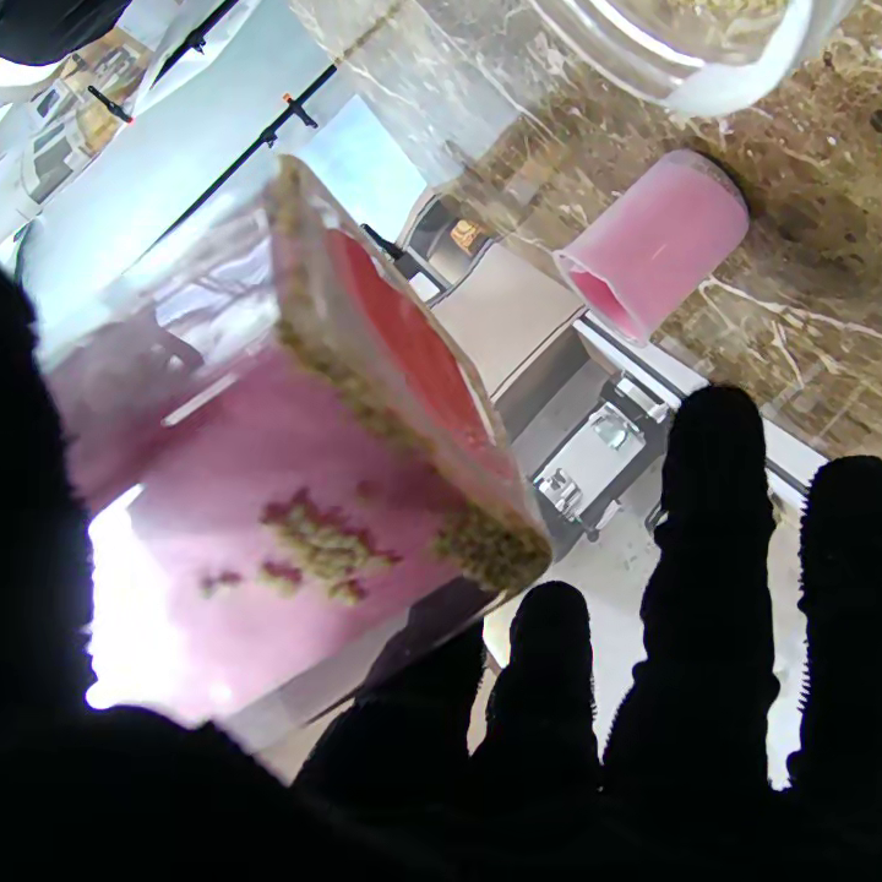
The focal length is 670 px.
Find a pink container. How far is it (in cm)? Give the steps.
Position in the image: (671, 228)
Opposite edges: (589, 306), (726, 176)
Span in pixels = √((726 - 589)² + (306 - 176)²) = 189 px
Actual span ≈ 9.1 cm
Distance = focal length · actual span / span in pixels = 670 · 9.1 / 189 = 32.3 cm
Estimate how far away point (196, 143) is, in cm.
221.6
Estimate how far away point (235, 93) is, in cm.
216.5
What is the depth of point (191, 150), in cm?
222.3
